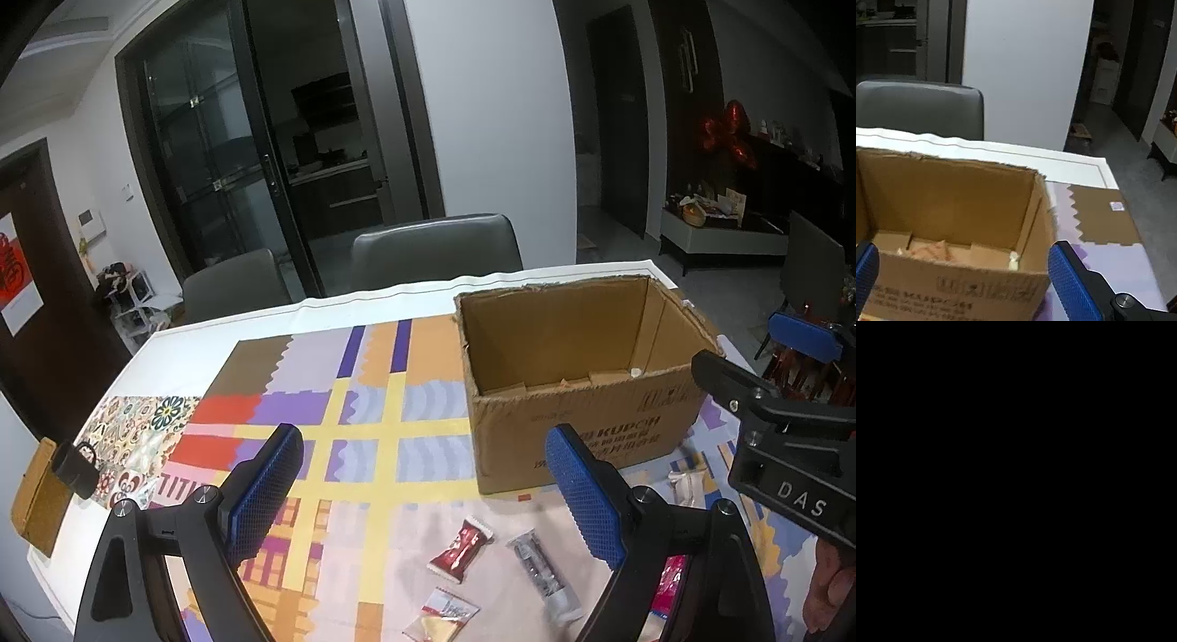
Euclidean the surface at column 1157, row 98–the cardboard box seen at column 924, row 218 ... 2616 mm
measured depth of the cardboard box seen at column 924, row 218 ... 358 mm
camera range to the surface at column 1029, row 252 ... 314 mm
